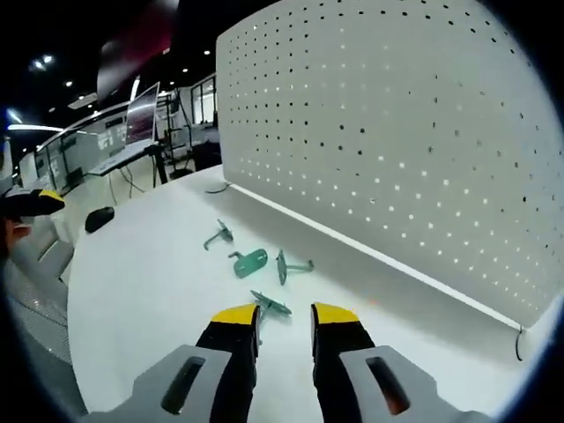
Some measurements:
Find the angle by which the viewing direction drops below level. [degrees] 31 deg
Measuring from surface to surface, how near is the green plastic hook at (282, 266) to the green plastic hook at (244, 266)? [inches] 0.5 inches
